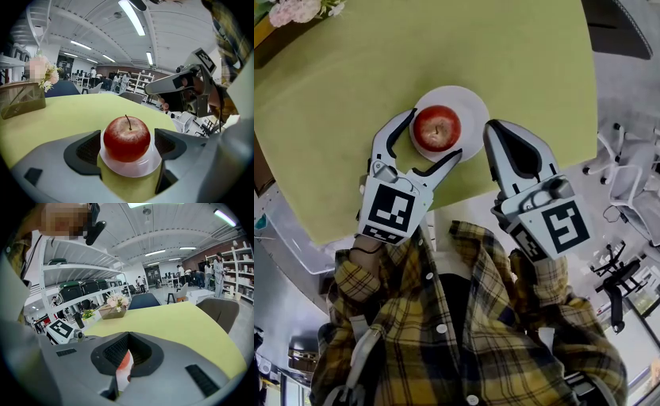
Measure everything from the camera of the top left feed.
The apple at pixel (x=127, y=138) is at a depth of 2.4 in.
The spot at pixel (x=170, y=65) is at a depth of 116.3 in.
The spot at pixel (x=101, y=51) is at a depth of 136.1 in.
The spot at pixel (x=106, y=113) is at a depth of 9.6 in.
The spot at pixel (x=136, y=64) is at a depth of 159.6 in.
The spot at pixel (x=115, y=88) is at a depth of 154.2 in.
